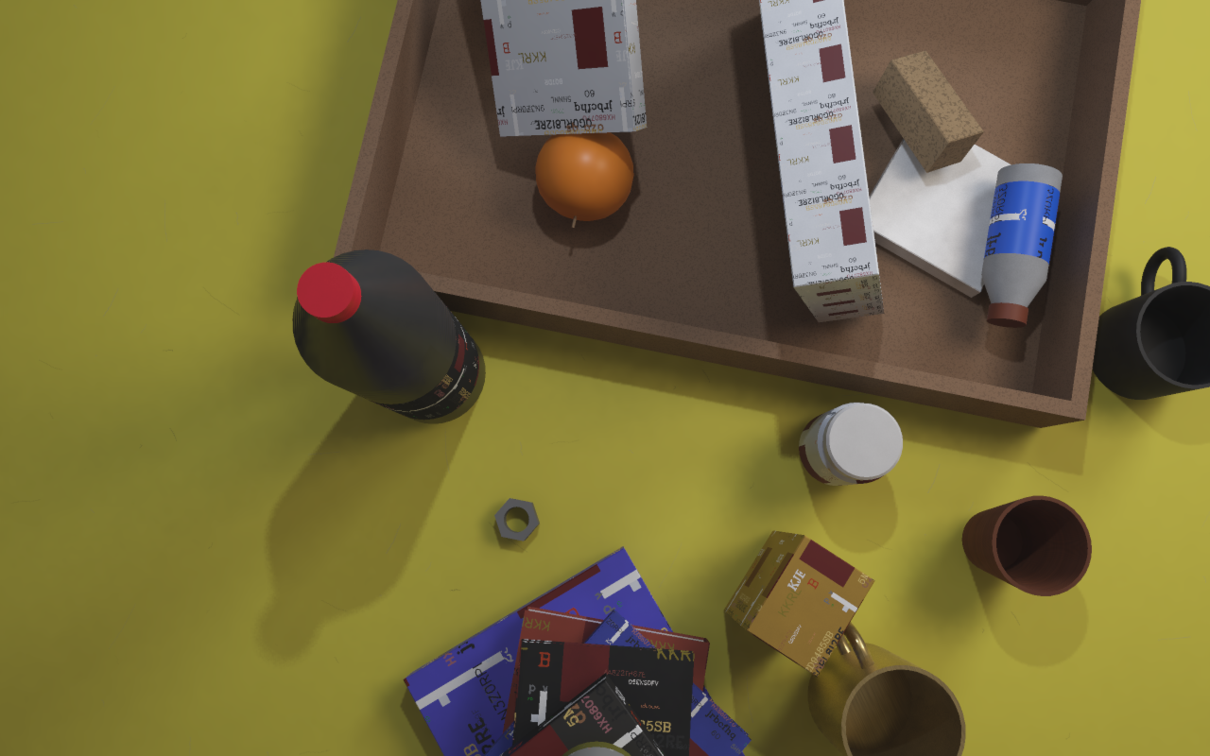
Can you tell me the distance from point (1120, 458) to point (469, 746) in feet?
1.93

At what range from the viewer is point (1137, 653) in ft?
2.51

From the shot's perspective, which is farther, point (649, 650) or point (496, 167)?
point (496, 167)

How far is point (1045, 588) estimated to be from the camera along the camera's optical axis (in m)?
0.70

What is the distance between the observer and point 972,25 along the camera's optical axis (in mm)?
837

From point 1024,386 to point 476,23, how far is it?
0.58 meters

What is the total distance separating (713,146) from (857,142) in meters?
0.24

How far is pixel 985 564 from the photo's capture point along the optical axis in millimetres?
725

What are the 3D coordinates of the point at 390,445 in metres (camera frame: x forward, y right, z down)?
(0.791, -0.182, 0.058)

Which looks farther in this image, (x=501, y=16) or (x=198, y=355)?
(x=198, y=355)

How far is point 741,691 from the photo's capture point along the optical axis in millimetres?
762

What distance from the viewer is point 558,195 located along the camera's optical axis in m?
0.75

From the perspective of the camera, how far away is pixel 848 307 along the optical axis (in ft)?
2.38

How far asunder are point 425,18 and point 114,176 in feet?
1.02

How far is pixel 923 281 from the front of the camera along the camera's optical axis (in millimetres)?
806

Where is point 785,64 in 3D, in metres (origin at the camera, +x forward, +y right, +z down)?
(0.621, 0.120, -0.209)

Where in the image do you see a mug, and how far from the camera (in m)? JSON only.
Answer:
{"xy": [883, 704], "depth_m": 0.756}

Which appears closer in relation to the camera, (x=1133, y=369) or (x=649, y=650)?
(x=649, y=650)
